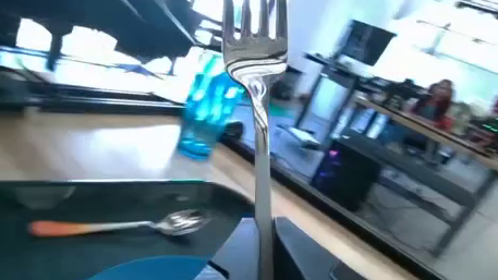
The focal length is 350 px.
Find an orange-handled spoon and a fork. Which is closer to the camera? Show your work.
Orange-handled spoon: pixel (117, 227), depth ≈ 34.6 cm
Fork: pixel (255, 41), depth ≈ 14.3 cm
Compare the depths: 14.3 < 34.6
Answer: fork
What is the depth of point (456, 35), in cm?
413.6
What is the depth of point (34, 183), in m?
0.327
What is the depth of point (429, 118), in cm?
343.3
